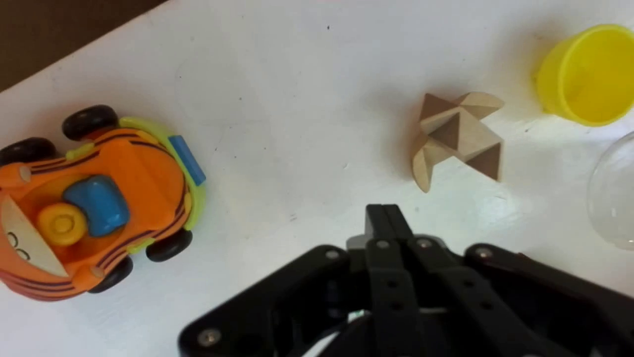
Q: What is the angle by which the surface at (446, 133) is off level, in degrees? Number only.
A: 58
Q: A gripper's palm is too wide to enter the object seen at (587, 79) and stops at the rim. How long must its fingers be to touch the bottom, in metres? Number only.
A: 0.028
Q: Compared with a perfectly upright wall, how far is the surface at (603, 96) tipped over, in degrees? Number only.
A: 37
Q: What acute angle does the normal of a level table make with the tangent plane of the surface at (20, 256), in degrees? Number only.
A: 67
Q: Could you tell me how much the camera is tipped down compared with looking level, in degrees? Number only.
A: 78
